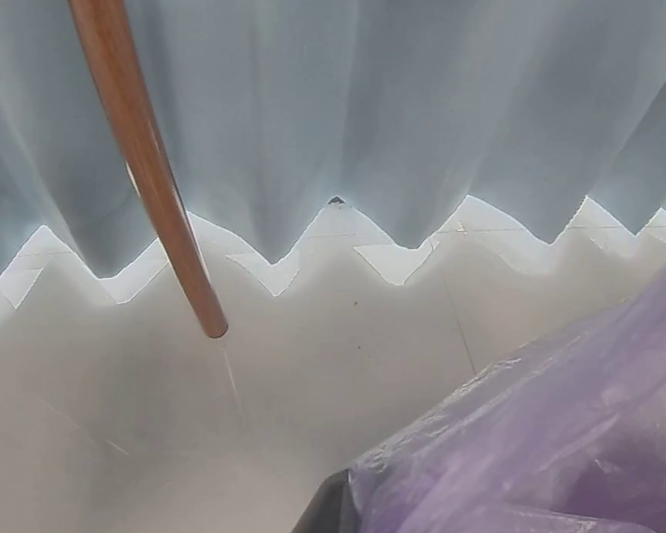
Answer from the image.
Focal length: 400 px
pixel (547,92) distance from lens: 40.8 cm.
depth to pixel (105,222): 42.8 cm.
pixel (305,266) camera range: 53.0 cm.
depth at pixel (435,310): 49.4 cm.
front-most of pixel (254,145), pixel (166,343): Pixel (254,145).
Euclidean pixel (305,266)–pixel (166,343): 20.0 cm.
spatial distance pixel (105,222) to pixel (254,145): 21.0 cm.
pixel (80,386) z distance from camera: 40.3 cm.
